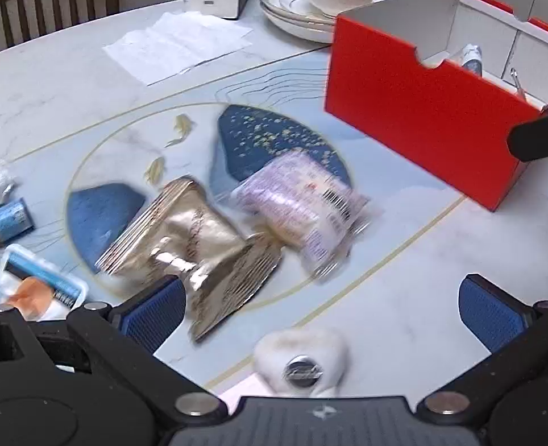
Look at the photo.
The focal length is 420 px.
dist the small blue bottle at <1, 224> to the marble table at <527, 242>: 44 cm
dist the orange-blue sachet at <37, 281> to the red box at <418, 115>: 34 cm
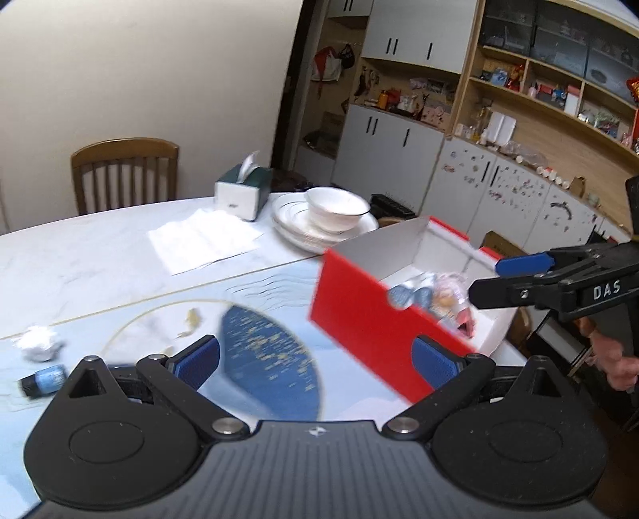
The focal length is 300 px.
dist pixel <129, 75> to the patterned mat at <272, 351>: 114 cm
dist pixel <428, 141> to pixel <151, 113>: 182 cm
